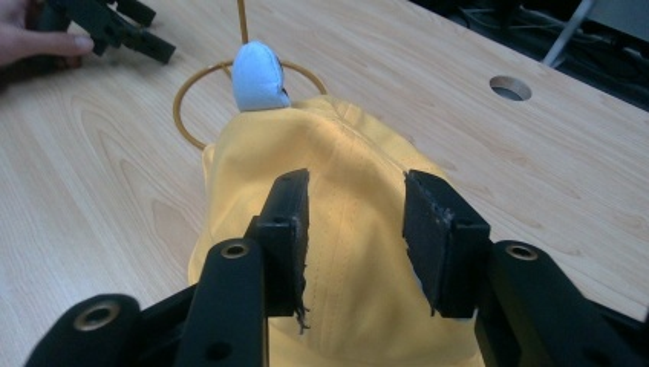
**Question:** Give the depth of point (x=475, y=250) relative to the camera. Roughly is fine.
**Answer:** 7 centimeters

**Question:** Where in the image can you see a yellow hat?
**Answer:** (x=360, y=230)

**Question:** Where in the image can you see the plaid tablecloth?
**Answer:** not found

